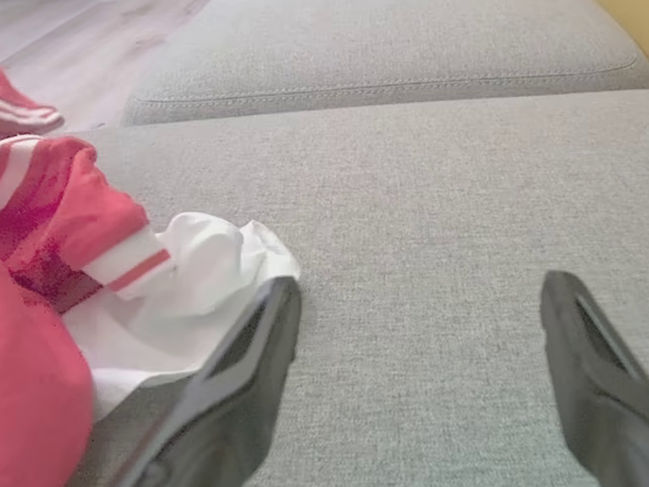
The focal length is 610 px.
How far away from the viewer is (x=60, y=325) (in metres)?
0.208

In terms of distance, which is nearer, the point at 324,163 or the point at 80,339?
the point at 80,339

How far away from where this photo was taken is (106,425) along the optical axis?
0.206 m

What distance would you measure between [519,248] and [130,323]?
0.155m

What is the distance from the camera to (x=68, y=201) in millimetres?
209

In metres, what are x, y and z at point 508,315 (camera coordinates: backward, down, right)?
(-0.218, 0.027, 0.068)

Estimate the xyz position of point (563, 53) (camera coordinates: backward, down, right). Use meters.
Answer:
(-0.566, -0.187, 0.234)

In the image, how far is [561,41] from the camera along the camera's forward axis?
58.3 cm

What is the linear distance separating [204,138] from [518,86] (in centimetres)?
31.3

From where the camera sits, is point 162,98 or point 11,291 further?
point 162,98

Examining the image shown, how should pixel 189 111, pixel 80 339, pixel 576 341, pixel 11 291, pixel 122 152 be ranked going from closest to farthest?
pixel 576 341
pixel 11 291
pixel 80 339
pixel 122 152
pixel 189 111

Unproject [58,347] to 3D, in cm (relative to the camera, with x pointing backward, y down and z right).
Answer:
(-19.7, 3.2, -8.0)

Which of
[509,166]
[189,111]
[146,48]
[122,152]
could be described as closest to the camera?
[509,166]

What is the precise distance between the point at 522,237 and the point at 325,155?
0.439 ft

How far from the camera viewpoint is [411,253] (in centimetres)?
25.6

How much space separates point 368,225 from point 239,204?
0.068 metres

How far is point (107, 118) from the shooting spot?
154.6 cm

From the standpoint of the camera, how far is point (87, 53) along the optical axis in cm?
205.1

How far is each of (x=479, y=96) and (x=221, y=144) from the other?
0.297 metres

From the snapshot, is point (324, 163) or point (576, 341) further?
point (324, 163)

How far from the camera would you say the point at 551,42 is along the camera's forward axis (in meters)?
0.579

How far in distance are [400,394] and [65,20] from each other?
2702mm

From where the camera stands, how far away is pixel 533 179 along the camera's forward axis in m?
0.295
